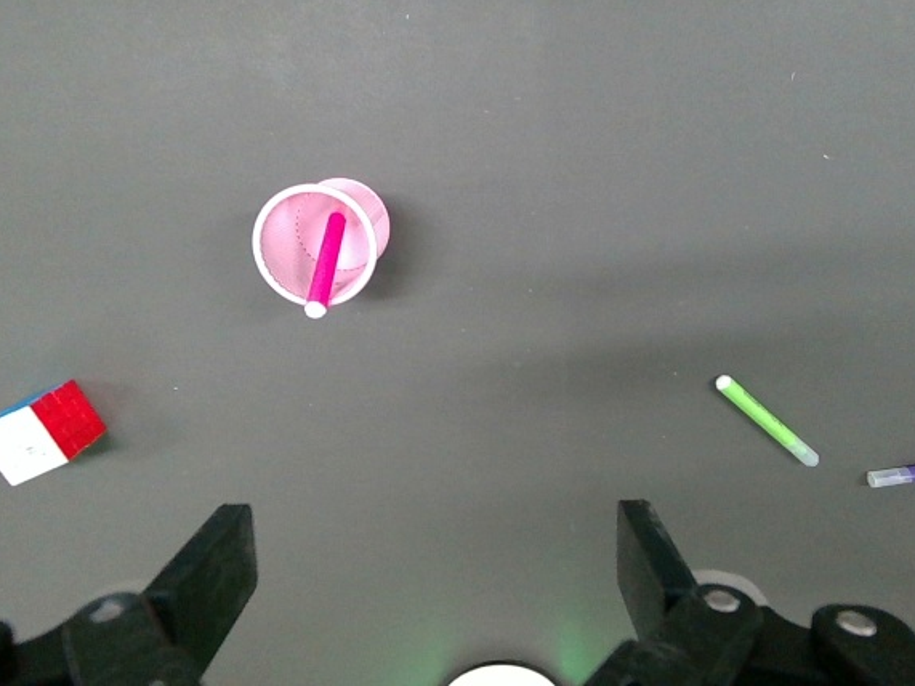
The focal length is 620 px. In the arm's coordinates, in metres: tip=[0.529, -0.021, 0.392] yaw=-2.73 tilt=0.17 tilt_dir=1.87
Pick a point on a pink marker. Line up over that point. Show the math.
Pink marker: at (318, 300)
Where the gripper would land: (473, 265)
Gap right in the image: about -0.107 m
Gap up in the image: about -0.001 m
Image right, in the arm's axes = (cos(yaw), sin(yaw)) = (cos(-2.73), sin(-2.73)) = (-0.916, -0.400)
Image up, in the arm's axes = (-sin(yaw), cos(yaw)) = (0.400, -0.916)
Move = gap right * image right + gap up * image up = -0.107 * (-0.916, -0.400) + (-0.001) * (0.400, -0.916) = (0.098, 0.044) m
New position = tip + move = (0.529, -0.021) + (0.098, 0.044) = (0.627, 0.023) m
Distance to move = sqrt(0.098^2 + 0.044^2) = 0.107 m
Lined up to begin with (within 0.02 m)? 0.107 >= 0.02, so no
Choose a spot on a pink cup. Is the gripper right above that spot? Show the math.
Pink cup: at (364, 212)
Where the gripper would land: (473, 265)
Gap right in the image: about -0.074 m
Gap up in the image: about 0.058 m
Image right, in the arm's axes = (cos(yaw), sin(yaw)) = (cos(-2.73), sin(-2.73)) = (-0.916, -0.400)
Image up, in the arm's axes = (-sin(yaw), cos(yaw)) = (0.400, -0.916)
Move = gap right * image right + gap up * image up = -0.074 * (-0.916, -0.400) + 0.058 * (0.400, -0.916) = (0.091, -0.024) m
New position = tip + move = (0.529, -0.021) + (0.091, -0.024) = (0.620, -0.045) m
Distance to move = sqrt(0.091^2 + (-0.024)^2) = 0.094 m
Lined up (within 0.02 m)? 0.094 >= 0.02, so no
